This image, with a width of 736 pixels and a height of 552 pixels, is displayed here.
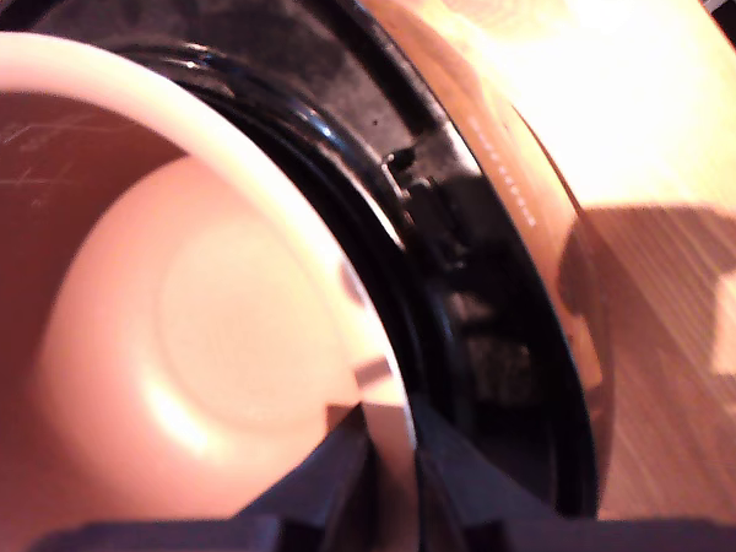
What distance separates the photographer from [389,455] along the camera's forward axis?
105 millimetres

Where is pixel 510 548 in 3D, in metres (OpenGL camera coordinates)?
(0.014, -0.026, -0.054)

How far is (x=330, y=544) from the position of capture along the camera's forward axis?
0.077m

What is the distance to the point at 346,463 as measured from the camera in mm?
96

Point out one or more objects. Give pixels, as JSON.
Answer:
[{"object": "pot", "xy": [206, 320]}]

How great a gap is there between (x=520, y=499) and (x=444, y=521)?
12 millimetres

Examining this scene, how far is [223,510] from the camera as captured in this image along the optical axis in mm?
177

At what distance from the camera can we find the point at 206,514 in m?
0.177

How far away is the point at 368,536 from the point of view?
108 mm

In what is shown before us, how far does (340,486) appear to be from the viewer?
8.8 cm

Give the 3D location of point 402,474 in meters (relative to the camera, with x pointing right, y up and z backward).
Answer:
(0.007, -0.037, -0.104)

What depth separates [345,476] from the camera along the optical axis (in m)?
0.091

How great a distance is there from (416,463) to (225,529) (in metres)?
0.052
